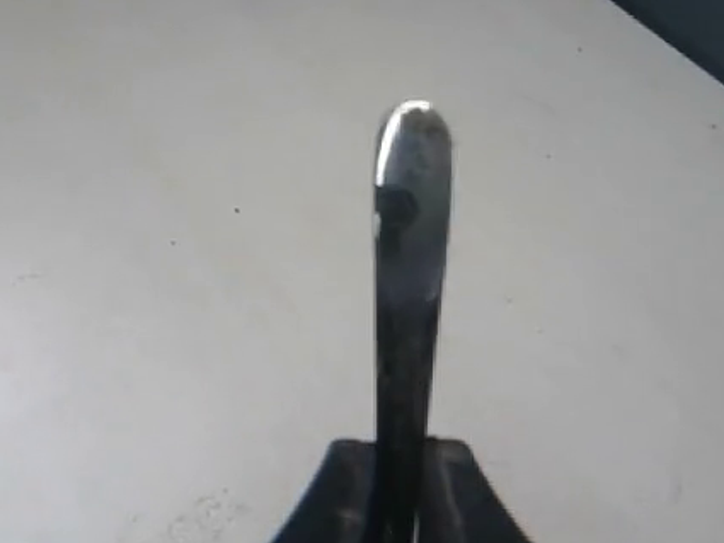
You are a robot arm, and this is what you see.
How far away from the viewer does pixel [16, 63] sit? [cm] Approx. 42.5 cm
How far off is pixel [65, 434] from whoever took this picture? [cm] Approx. 29.6 cm
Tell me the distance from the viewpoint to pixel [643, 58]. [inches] Approx. 20.0 in
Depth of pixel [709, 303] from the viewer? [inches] Approx. 15.0 in
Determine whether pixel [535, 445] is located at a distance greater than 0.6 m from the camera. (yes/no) No
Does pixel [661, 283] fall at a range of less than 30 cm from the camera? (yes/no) No
